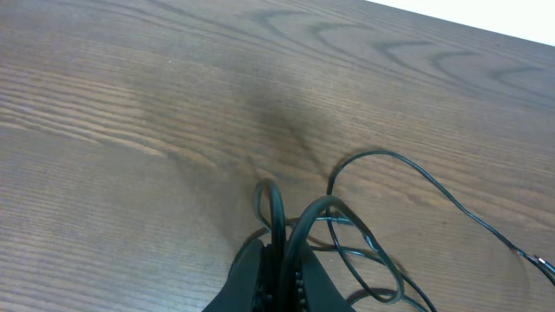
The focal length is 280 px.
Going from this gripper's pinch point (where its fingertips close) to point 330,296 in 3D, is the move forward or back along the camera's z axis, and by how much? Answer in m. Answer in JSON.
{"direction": "back", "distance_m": 0.036}

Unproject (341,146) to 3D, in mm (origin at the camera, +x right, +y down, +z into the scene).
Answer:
(81, -14, 370)

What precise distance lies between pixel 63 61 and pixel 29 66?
0.038 metres

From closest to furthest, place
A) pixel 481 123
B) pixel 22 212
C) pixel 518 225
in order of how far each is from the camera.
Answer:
pixel 22 212 < pixel 518 225 < pixel 481 123

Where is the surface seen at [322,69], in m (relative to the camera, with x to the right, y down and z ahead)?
(0.062, -0.128, 0.415)

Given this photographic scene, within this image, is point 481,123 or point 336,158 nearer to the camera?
point 336,158

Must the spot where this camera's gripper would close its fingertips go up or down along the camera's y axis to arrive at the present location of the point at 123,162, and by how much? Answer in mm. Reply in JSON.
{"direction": "up", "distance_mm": 27}

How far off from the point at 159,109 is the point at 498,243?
457 millimetres

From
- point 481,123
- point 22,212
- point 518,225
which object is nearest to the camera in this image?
point 22,212

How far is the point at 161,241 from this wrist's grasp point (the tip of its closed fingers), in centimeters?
24.1

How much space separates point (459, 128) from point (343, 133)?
0.180 meters

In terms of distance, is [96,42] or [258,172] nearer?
[258,172]

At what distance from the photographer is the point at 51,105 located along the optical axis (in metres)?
0.334

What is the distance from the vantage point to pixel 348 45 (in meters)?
0.441

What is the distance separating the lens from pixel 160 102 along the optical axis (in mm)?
356

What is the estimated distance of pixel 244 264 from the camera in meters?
0.073

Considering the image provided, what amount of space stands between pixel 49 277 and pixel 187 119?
0.697 ft

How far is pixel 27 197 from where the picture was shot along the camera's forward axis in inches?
11.49

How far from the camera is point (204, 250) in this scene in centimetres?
29.8

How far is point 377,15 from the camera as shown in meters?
0.478

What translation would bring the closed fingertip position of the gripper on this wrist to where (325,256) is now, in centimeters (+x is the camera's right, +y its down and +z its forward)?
(5.2, 7.9, 21.8)

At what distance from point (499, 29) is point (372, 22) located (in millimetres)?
242

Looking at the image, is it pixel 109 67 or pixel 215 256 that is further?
pixel 109 67

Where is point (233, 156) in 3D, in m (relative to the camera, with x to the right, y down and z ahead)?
(-0.056, 0.000, 0.343)

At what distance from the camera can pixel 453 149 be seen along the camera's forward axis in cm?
39.5

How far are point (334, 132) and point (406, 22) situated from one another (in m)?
0.268

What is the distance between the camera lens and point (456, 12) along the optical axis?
0.485m
